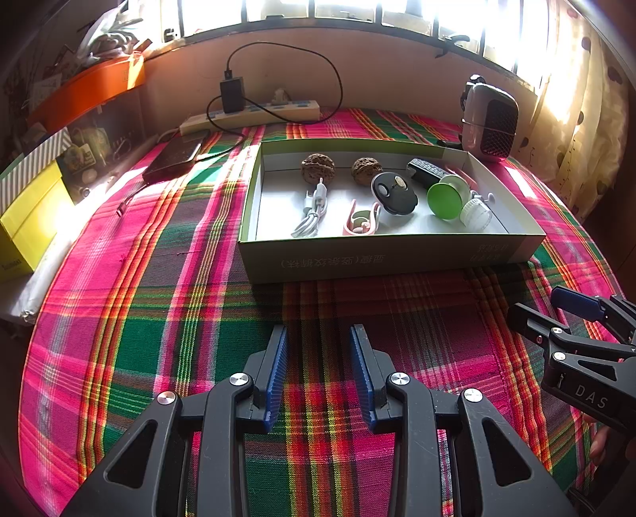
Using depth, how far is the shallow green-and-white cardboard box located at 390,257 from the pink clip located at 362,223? 34 millimetres
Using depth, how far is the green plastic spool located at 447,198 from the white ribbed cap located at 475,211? 27 millimetres
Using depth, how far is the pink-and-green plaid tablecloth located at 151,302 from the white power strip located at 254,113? 358 millimetres
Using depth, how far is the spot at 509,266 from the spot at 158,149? 534 millimetres
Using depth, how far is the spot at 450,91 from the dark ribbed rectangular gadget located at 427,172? 448 millimetres
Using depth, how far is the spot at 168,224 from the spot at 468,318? 251 millimetres
